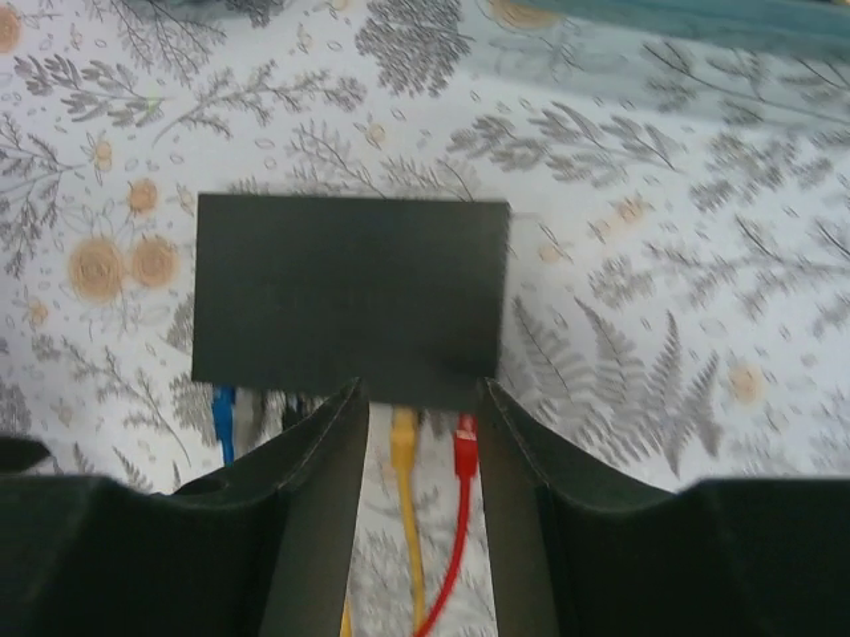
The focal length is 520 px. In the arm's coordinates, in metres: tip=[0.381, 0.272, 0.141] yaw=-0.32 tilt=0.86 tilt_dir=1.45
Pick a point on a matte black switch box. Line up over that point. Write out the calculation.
Matte black switch box: at (320, 291)
Going straight down, the gripper lands at: (469, 359)
Gap right in the image ≈ -0.073 m
Gap up in the image ≈ 0.032 m
Image right, in the arm's axes = (cos(yaw), sin(yaw)) = (cos(-0.32), sin(-0.32)) = (0.949, -0.315)
Image up, in the arm's axes = (-sin(yaw), cos(yaw)) = (0.315, 0.949)
Move = gap right * image right + gap up * image up = -0.073 * (0.949, -0.315) + 0.032 * (0.315, 0.949) = (-0.059, 0.053) m
New position = tip + move = (0.381, 0.272) + (-0.059, 0.053) = (0.322, 0.325) m
Length of the move = sqrt((-0.059)^2 + 0.053^2) = 0.079 m
Lined up before moving (within 0.02 m)? 0.079 >= 0.02, so no
